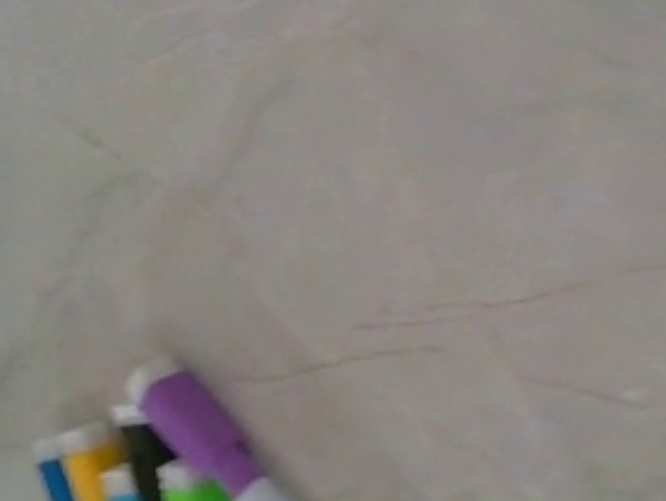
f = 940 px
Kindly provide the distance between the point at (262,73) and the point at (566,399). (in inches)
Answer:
3.8 in
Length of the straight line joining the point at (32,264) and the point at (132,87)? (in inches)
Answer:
2.7 in
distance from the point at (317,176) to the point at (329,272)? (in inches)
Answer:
0.8 in
